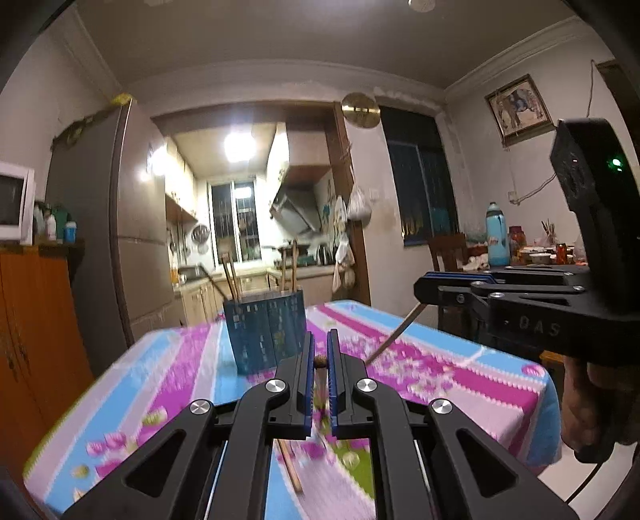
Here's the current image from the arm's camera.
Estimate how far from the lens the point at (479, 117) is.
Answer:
1.63 m.
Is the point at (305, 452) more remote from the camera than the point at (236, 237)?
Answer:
No.
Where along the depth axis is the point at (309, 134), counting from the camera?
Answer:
1.86 m.
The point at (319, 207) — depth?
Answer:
2.49 m.
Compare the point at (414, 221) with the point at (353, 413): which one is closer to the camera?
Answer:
The point at (353, 413).
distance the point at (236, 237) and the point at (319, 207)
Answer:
1.73 m.
